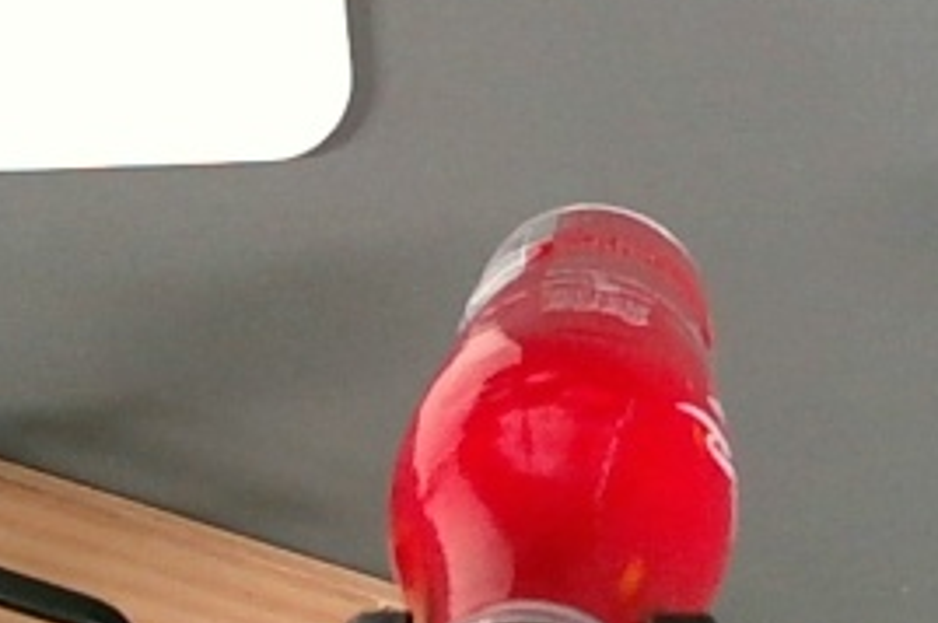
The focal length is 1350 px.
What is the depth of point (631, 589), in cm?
16.8
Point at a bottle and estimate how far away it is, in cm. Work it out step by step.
Location: (561, 509)
Opposite edges: (398, 577), (717, 585)
Apparent span = √((717 − 398)² + (585 − 577)²) = 319 px
Actual span ≈ 4.3 cm
Depth = focal length × actual span / apparent span = 1350 × 4.3 / 319 = 18.2 cm
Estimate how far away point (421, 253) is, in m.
0.556
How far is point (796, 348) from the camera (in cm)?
57.4
